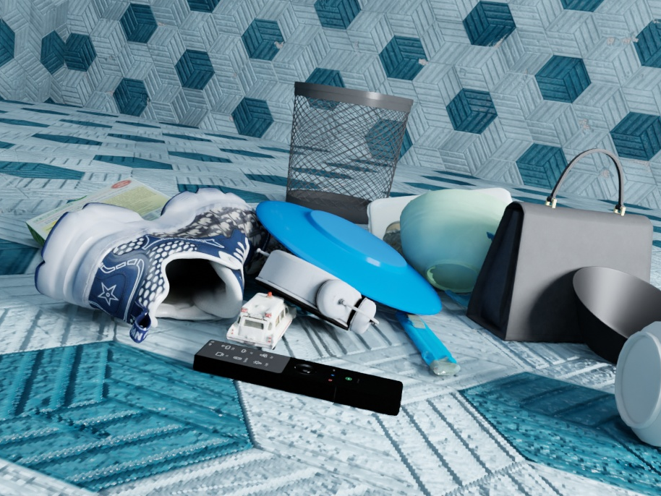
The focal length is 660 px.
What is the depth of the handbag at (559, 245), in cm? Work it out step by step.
Opposite edges: (581, 152), (581, 342)
Actual span: about 19.8 cm
Span in pixels = 342 - 152 = 190 px
Distance = focal length * actual span / span in pixels = 660 * 19.8 / 190 = 68.8 cm
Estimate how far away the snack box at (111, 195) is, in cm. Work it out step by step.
Opposite edges: (26, 225), (165, 194)
Actual span: about 15.3 cm
Span in pixels = sqrt((165 - 26)^2 + (225 - 194)^2) = 142 px
Distance = focal length * actual span / span in pixels = 660 * 15.3 / 142 = 71.1 cm
